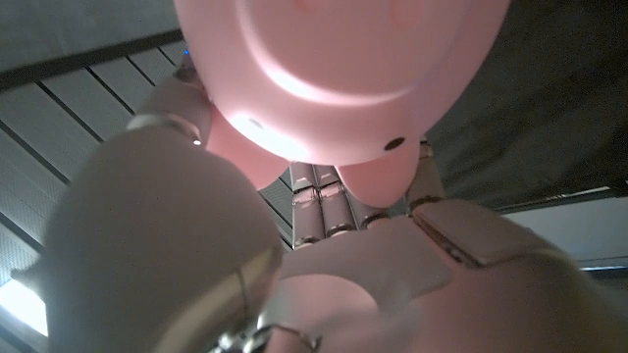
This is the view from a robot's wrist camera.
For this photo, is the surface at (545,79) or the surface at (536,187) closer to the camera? surface at (545,79)
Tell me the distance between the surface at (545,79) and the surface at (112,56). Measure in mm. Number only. 1810
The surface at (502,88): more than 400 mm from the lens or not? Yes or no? Yes
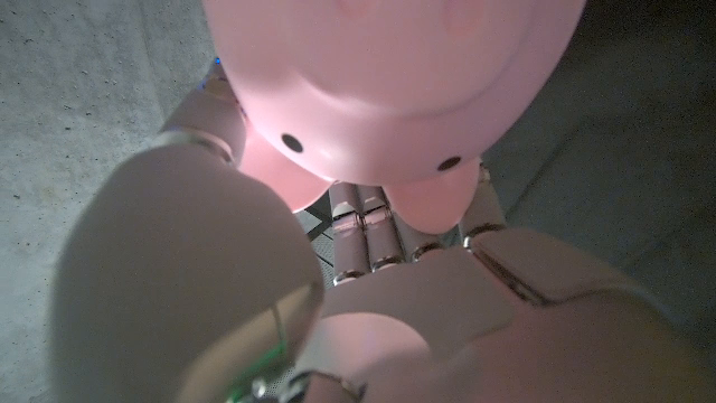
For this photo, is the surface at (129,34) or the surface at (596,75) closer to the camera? surface at (596,75)
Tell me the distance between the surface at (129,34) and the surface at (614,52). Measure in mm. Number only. 1072
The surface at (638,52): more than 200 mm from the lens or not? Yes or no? Yes
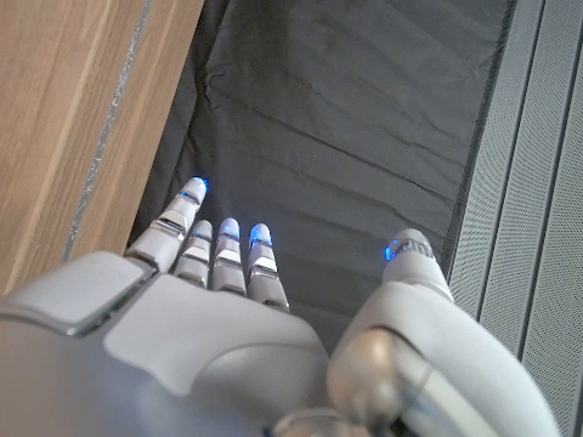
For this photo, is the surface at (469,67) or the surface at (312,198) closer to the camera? surface at (312,198)
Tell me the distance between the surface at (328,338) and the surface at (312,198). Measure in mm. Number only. 330
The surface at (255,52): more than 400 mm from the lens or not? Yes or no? Yes
